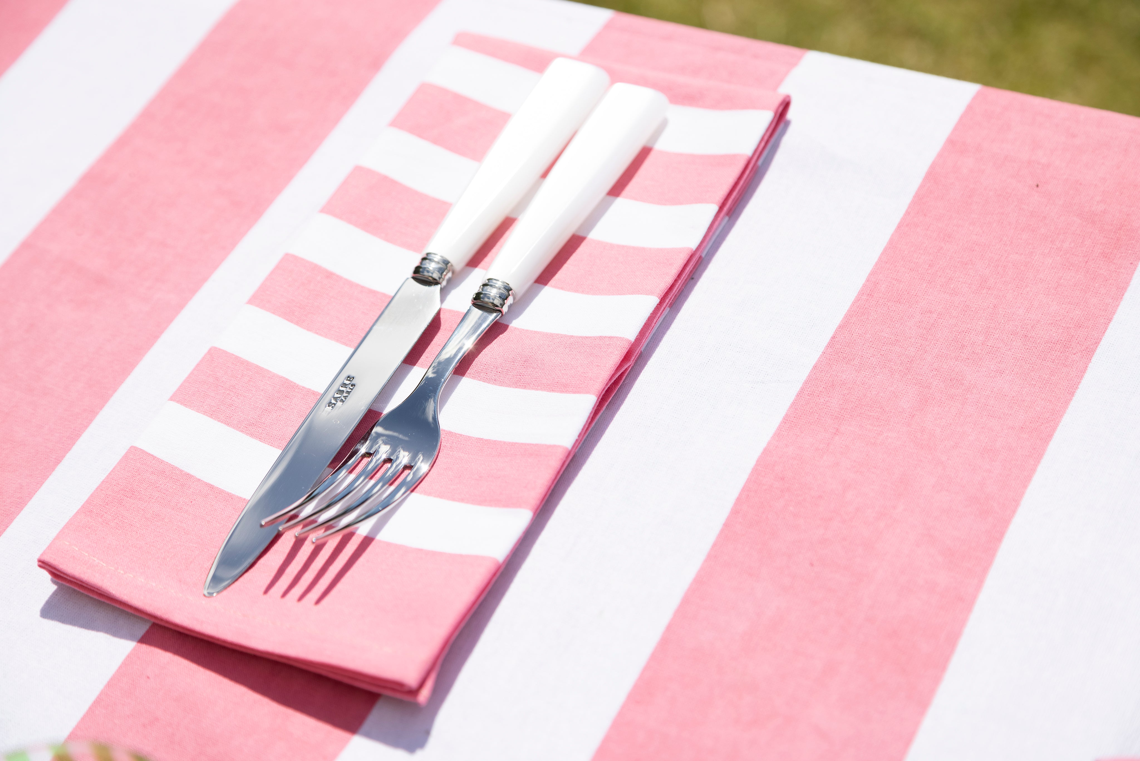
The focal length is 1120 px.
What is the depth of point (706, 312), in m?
0.369
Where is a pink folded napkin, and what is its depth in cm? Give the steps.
Location: (484, 405)
Endpoints: (171, 622), (707, 86)
Size in pixels = √((707 - 171)² + (622 - 86)²) = 758 px
Actual size ≈ 23.2 cm
Distance = focal length × actual size / size in pixels = 1120 × 23.2 / 758 = 34.3 cm
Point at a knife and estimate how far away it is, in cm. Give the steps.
Location: (417, 300)
Endpoints: (203, 592), (586, 67)
Size in pixels = √((586 - 203)² + (592 - 67)²) = 650 px
Actual size ≈ 20.9 cm
Distance = focal length × actual size / size in pixels = 1120 × 20.9 / 650 = 36.0 cm
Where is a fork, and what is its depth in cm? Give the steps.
Location: (497, 292)
Endpoints: (316, 542), (648, 90)
Size in pixels = √((648 - 316)² + (542 - 90)²) = 561 px
Actual size ≈ 17.7 cm
Distance = focal length × actual size / size in pixels = 1120 × 17.7 / 561 = 35.3 cm
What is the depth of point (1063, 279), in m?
0.355
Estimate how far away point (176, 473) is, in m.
0.335
